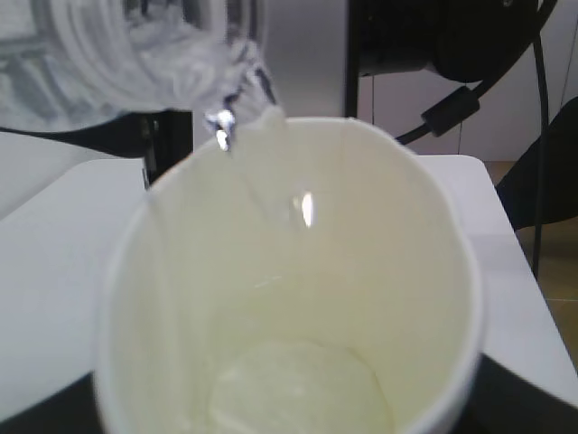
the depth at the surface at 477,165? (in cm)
56.9
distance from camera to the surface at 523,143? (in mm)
1904
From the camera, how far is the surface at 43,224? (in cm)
52.3
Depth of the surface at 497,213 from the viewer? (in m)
0.469
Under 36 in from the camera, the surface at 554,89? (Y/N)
N
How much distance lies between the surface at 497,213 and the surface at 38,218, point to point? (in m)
0.524
